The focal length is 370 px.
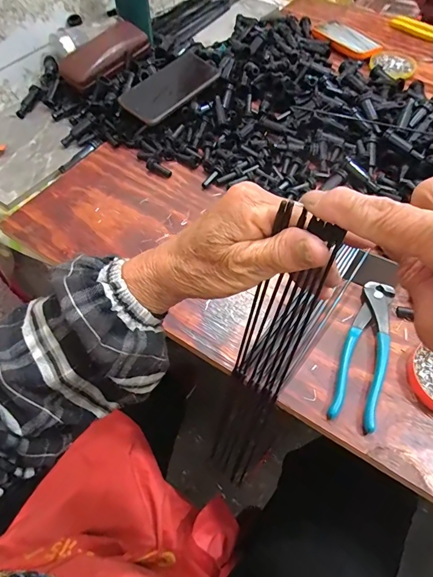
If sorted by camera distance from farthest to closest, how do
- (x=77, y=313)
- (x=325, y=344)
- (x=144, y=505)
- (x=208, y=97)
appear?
1. (x=208, y=97)
2. (x=144, y=505)
3. (x=325, y=344)
4. (x=77, y=313)

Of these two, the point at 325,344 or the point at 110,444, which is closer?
the point at 325,344

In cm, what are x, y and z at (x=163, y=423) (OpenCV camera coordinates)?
(-16.6, 42.1, 115.2)

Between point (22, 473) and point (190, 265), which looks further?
point (22, 473)

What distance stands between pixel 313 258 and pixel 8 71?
722 mm

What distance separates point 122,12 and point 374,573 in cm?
94.6

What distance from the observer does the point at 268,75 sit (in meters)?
0.66

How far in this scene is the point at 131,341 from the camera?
0.804ft

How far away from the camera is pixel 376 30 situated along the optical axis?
0.83 metres

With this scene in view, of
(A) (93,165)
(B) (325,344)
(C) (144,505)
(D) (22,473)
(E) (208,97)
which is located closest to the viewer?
(D) (22,473)

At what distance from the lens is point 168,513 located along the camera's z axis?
1.711 ft

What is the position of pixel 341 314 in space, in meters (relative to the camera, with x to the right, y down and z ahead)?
(0.142, 0.030, 0.421)

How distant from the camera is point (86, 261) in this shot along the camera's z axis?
266 millimetres

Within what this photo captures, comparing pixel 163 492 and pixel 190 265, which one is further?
pixel 163 492

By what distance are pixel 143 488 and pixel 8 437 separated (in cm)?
31.2

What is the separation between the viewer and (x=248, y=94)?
0.63 meters

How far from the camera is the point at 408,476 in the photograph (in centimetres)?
33.2

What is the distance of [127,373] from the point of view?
0.850ft

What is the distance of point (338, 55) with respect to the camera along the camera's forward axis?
736 millimetres

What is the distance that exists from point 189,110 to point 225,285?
0.46 metres

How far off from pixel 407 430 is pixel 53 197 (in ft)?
1.72

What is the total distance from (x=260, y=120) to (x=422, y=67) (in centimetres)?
38.6

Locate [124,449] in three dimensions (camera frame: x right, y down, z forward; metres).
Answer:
(-0.130, 0.228, 0.522)
